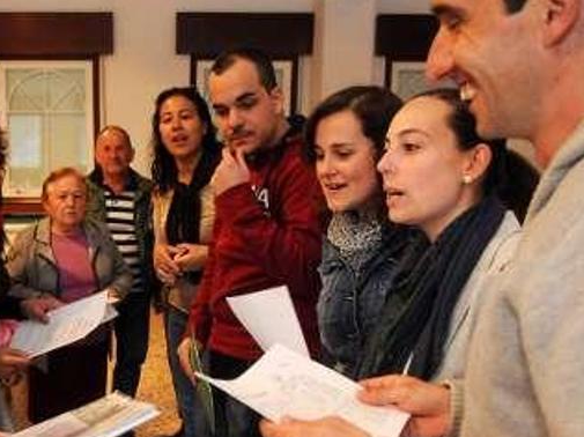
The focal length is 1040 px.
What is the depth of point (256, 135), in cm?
253.4
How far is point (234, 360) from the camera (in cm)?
254.6
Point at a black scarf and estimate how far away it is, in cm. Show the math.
Position in the image: (429, 296)
Endpoints: (378, 375), (489, 197)
Size in the image = sqrt((489 - 378)^2 + (375 - 197)^2) = 210 px
Actual size: about 38.3 cm
Depth = focal length * actual size / size in the image = 1040 * 38.3 / 210 = 189.7 cm
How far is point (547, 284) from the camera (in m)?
1.14
